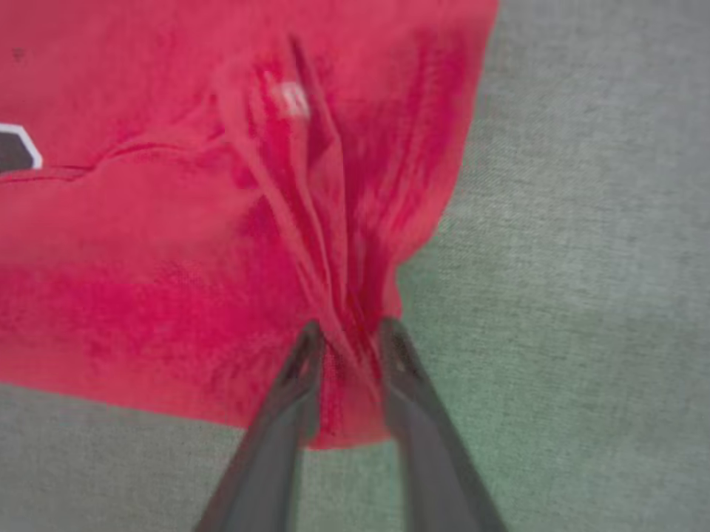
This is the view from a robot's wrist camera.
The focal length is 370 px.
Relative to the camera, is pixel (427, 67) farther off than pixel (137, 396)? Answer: No
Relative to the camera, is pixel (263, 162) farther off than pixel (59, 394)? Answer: No
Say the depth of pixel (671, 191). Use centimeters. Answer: Approx. 11.3 centimeters
